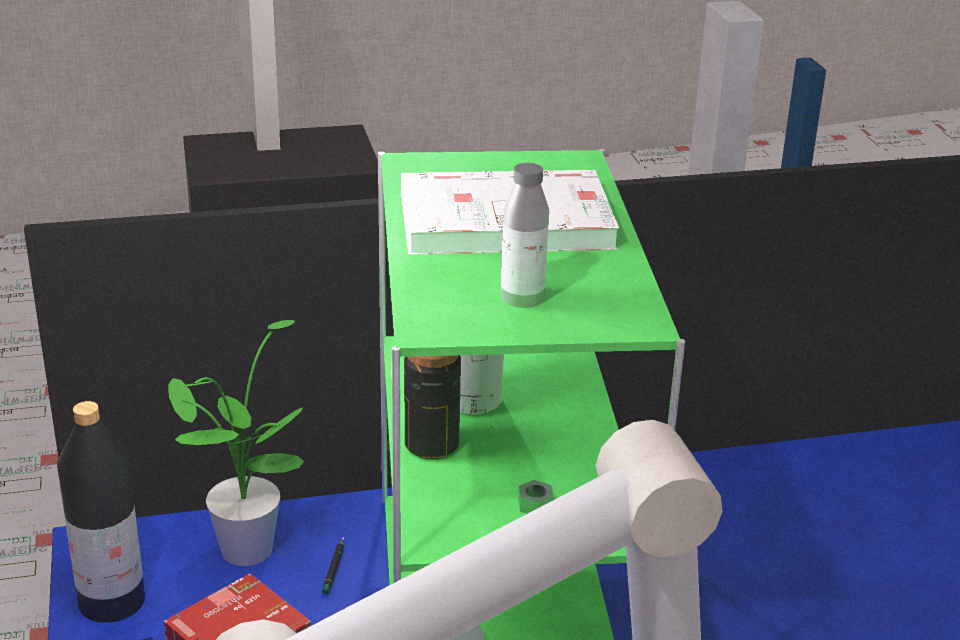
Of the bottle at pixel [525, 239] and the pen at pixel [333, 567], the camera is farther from the pen.
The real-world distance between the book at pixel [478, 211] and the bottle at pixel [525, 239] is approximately 0.19 meters.
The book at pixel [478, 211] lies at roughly 1.62 meters from the camera.
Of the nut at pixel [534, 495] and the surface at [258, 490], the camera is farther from the surface at [258, 490].
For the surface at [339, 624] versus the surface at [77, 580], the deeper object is the surface at [77, 580].
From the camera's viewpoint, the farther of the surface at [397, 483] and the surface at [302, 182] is the surface at [302, 182].
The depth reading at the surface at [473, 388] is 1.78 meters.
